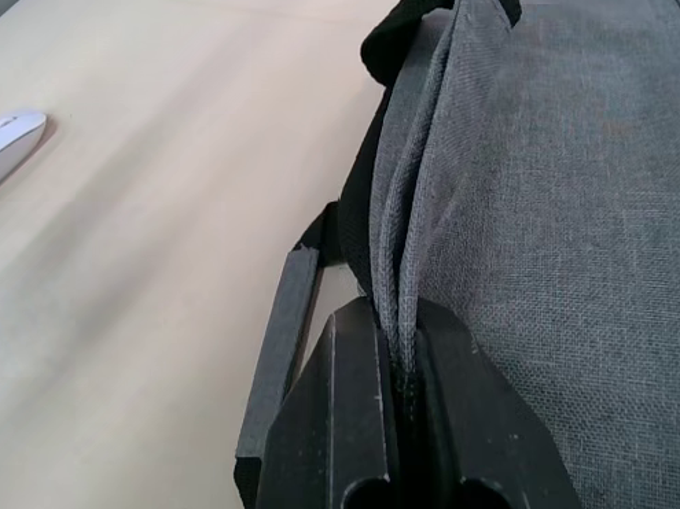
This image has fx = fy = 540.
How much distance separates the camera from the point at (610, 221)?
~11.3 cm
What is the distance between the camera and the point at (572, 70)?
~16.2 cm
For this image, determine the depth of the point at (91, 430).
~23.8 cm
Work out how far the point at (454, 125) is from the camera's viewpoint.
~10.5 cm
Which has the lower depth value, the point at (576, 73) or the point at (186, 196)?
The point at (576, 73)
